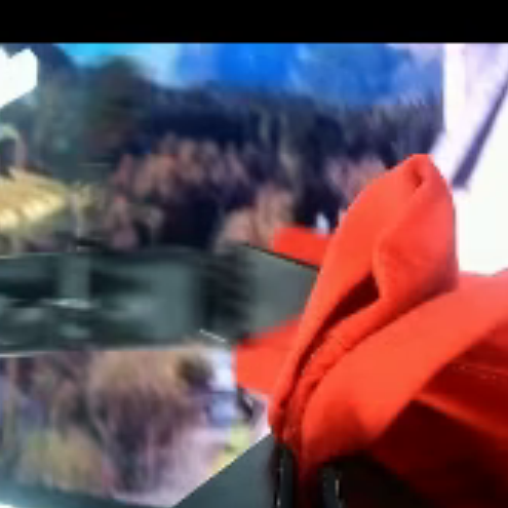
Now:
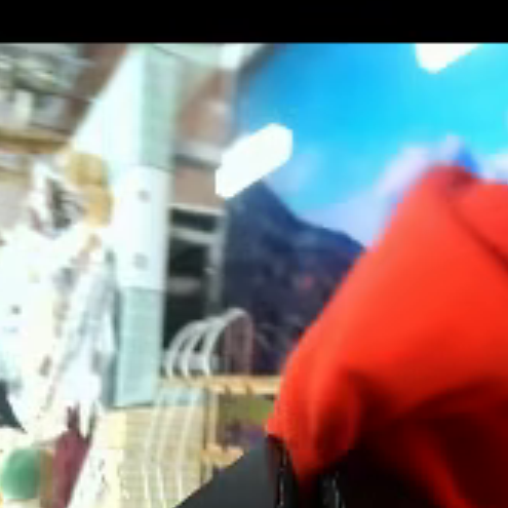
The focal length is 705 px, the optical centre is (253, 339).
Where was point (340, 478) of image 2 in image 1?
on the gripper
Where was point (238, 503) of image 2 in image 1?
on the gripper
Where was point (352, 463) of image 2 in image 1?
on the gripper
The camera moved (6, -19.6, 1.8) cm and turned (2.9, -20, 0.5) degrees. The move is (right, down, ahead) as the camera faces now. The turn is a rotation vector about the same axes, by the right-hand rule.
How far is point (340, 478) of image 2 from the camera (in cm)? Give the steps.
Match in image 1: it moves with the camera, so can't triangulate
Depth ≈ 13.8 cm
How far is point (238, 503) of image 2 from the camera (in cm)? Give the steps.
Match in image 1: it moves with the camera, so can't triangulate
Depth ≈ 12.1 cm
